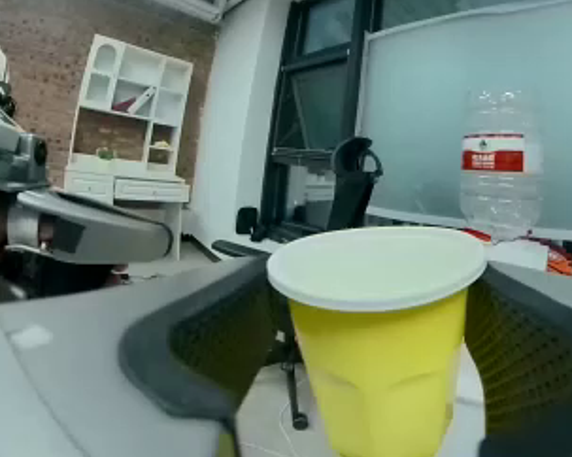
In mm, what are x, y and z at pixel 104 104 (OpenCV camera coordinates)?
(-1625, -925, 2274)

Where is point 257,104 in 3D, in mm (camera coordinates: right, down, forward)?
(-270, -987, 2253)

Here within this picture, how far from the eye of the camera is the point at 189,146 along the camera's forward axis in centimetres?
298.1

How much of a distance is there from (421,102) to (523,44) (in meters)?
0.64

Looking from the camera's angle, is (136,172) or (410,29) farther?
(136,172)

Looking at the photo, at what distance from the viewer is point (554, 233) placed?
0.94m

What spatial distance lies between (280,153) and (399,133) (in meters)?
1.09

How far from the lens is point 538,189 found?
1.795ft

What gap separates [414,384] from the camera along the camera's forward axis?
0.279ft

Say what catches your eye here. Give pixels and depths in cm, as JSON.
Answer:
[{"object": "yellow cup", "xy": [380, 365], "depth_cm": 8.2}]

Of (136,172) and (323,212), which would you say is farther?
(136,172)

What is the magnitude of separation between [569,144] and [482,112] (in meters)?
0.73

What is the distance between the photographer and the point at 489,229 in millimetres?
639

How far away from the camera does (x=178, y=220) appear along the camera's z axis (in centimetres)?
262.2

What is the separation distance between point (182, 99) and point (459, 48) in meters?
2.49

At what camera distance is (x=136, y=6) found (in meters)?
2.24

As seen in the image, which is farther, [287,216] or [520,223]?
[287,216]

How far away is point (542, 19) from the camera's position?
28.64 inches
